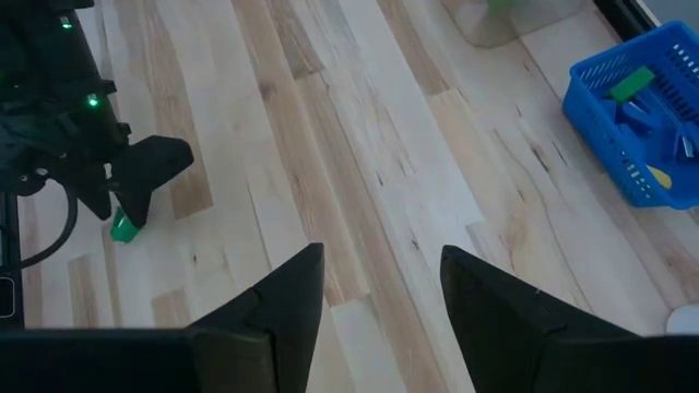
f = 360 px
To center the blue bin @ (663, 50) on the gripper's axis, what sideways and vertical motion is required? Answer: The lateral and vertical move bringing the gripper in line with the blue bin is 0.290 meters to the right and 0.069 meters up.
How far is the blue bin in front of your fingers, counting only the direction they point? Answer: For the fingertips to be even with the blue bin, the arm must advance 0.273 meters.
